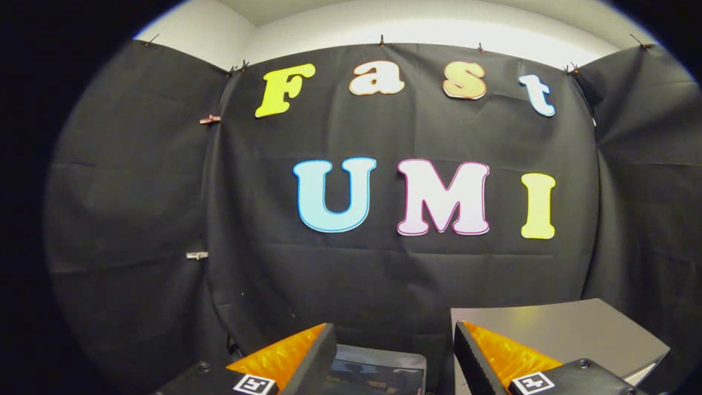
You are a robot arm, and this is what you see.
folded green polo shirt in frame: no
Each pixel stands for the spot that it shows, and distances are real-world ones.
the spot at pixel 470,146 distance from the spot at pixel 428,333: 85.4 centimeters
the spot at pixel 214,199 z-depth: 104.9 centimeters
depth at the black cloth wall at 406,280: 81.0 centimeters
